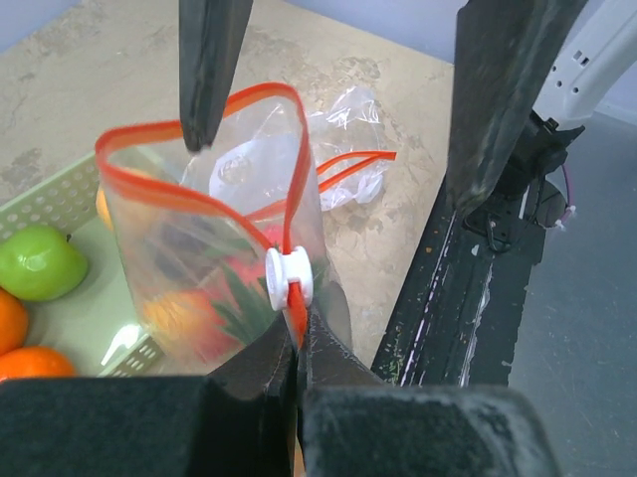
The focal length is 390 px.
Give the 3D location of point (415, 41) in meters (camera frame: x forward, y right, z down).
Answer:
(0.735, 0.176, -0.385)

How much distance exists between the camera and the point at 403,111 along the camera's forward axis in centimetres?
62.7

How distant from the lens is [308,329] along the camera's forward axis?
0.110 m

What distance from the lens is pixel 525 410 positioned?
0.032 m

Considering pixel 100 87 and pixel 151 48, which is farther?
pixel 151 48

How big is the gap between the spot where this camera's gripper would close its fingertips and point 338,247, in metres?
0.347

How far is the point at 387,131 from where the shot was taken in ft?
1.973

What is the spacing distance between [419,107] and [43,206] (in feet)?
1.782

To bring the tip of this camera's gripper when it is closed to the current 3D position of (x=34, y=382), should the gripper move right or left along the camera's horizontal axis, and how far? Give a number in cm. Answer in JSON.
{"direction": "left", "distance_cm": 1.7}

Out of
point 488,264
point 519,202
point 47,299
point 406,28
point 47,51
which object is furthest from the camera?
point 406,28

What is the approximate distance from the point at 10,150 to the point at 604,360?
0.795 meters

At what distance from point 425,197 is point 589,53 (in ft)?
0.796

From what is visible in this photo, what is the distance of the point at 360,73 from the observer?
2.175ft

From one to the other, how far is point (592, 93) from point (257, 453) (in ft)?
1.568

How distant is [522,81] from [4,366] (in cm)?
43.3

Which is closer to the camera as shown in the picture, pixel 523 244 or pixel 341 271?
pixel 341 271

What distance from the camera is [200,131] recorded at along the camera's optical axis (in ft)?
0.270

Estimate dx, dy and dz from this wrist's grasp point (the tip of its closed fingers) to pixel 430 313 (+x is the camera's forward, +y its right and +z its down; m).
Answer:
(0.314, 0.136, 0.061)

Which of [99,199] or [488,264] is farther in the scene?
[488,264]

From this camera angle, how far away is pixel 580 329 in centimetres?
46.5

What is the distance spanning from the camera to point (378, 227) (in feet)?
1.690

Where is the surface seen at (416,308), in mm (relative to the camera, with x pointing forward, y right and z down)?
(465, 112, 80)

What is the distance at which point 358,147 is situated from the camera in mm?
545

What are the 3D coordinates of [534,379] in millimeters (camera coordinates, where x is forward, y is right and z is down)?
(431, 238, 154)

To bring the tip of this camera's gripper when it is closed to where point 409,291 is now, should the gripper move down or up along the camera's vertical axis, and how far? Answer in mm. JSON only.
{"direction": "down", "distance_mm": 36}

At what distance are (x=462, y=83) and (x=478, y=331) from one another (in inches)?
15.95

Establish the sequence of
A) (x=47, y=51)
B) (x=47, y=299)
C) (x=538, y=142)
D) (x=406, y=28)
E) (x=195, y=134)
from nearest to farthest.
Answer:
(x=195, y=134) → (x=47, y=299) → (x=538, y=142) → (x=47, y=51) → (x=406, y=28)
